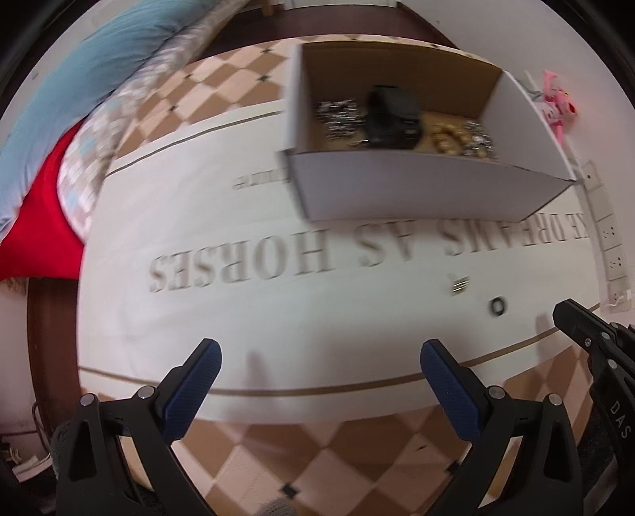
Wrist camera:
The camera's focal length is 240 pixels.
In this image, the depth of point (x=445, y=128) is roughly 6.5 in.
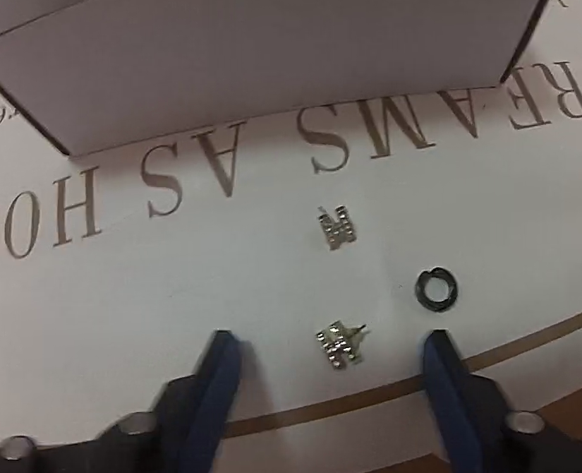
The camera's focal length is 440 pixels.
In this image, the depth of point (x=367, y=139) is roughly 5.8 in.
